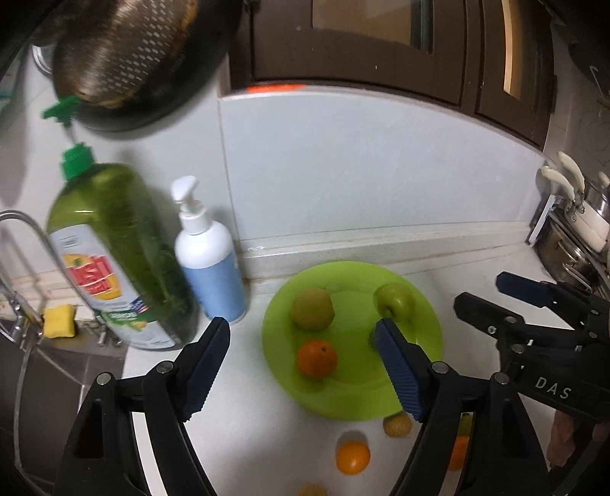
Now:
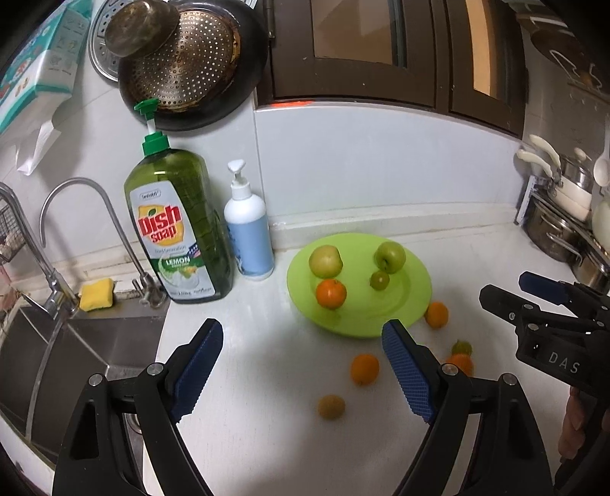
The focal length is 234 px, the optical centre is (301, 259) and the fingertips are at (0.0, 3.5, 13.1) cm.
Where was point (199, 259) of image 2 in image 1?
[147, 314]
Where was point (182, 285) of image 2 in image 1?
[134, 336]
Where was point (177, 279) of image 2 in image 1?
[127, 331]
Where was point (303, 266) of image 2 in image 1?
[284, 311]
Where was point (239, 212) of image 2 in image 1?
[194, 253]
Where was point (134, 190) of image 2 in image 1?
[53, 234]
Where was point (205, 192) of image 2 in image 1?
[143, 227]
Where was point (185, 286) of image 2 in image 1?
[138, 338]
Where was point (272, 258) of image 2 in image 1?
[244, 298]
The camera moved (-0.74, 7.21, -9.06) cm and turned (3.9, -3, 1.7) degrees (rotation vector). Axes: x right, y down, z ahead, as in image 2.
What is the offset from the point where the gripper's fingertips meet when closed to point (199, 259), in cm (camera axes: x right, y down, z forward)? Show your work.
Same point in image 1: (147, 314)
Lens distortion: too large to triangulate
Depth: about 28.5 cm
Right of the camera: about -13.3 cm
Down from the camera: about 0.0 cm
Offset = (right, down, depth) - fingertips = (-13.3, 0.0, 28.5) - (0.0, 3.5, 13.1) = (-13.3, -3.5, 15.4) cm
Between the fingers? no
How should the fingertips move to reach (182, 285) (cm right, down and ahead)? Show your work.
Same point in image 1: (134, 336)
Lens distortion: too large to triangulate
Depth: about 30.1 cm
Right of the camera: about -17.0 cm
Down from the camera: about 3.7 cm
Offset = (right, down, depth) - fingertips = (-17.0, 3.7, 30.1) - (0.0, 3.5, 13.1) = (-17.0, 0.2, 17.0) cm
Between the fingers? no
